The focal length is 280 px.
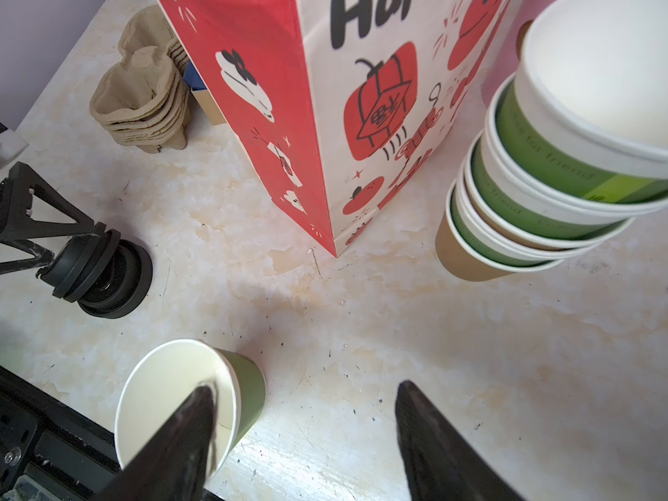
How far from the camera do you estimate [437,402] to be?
270mm

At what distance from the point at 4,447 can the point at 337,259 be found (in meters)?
0.402

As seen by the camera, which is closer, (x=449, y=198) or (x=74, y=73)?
(x=449, y=198)

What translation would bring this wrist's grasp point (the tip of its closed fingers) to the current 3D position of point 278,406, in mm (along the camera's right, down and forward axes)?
(-44, 96, 181)

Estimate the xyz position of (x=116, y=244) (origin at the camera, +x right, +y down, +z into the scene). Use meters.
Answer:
(-0.252, -0.006, 0.298)

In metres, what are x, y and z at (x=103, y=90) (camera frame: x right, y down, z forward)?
(-0.292, -0.190, 0.317)

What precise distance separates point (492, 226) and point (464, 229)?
0.092 ft

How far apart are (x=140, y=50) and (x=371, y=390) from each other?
1.559 ft

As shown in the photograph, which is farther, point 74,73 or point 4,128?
point 74,73

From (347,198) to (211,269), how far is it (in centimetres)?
20.7

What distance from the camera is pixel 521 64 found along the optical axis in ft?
0.410

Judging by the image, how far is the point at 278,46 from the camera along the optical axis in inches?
3.56

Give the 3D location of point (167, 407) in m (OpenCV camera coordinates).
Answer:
(-0.125, 0.110, 0.201)

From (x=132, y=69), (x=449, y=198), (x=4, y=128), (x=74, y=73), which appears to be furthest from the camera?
(x=74, y=73)

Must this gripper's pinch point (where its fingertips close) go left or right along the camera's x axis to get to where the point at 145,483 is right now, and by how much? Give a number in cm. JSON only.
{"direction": "left", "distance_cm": 2.7}

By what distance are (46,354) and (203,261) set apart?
218mm

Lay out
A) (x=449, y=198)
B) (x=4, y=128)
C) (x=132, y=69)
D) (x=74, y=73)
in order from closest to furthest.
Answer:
(x=449, y=198), (x=4, y=128), (x=132, y=69), (x=74, y=73)

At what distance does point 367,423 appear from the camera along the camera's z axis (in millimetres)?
269

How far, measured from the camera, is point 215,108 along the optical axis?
1.173 feet

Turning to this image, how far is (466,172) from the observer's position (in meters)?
0.181

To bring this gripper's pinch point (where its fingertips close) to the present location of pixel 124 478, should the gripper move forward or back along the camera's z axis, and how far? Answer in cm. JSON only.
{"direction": "back", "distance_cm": 3.9}

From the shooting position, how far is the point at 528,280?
0.295 m

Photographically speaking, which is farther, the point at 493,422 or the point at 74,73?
the point at 74,73

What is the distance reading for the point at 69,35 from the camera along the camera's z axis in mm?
506

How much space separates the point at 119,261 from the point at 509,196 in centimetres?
37.5

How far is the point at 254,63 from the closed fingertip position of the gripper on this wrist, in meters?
0.122

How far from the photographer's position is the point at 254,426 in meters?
0.273
